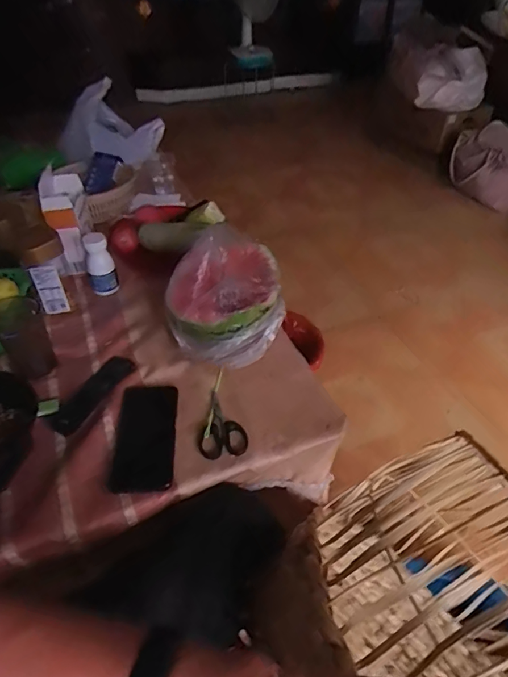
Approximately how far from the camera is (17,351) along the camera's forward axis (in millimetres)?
638

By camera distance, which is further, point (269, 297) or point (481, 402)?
point (481, 402)

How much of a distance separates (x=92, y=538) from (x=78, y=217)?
537 mm

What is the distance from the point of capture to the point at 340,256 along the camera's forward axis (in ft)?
5.300

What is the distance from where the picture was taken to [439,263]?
1650mm

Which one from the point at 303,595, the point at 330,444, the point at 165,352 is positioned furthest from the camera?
the point at 165,352

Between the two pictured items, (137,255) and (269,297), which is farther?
(137,255)

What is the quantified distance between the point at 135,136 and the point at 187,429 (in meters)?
0.847

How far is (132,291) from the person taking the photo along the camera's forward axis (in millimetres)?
808

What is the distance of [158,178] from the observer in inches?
43.65

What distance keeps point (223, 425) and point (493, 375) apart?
100.4 centimetres

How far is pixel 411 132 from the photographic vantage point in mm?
1981

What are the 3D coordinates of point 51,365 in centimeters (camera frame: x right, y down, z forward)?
(-30.6, 4.1, 67.6)

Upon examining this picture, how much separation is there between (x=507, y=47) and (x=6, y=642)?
227.2 centimetres

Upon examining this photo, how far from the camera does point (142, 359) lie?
0.712 meters

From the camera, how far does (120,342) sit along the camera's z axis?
74.0 cm

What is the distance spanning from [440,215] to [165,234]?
4.521 feet

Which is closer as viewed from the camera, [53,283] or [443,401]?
[53,283]

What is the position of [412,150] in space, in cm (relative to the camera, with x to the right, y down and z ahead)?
(68.9, -82.0, 197.7)

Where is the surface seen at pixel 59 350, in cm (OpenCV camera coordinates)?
(-31.3, 2.0, 72.2)

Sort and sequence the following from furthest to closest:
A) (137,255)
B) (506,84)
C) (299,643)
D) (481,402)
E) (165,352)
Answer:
(506,84) → (481,402) → (137,255) → (165,352) → (299,643)

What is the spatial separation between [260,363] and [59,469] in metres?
0.303

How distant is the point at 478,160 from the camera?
193.9cm
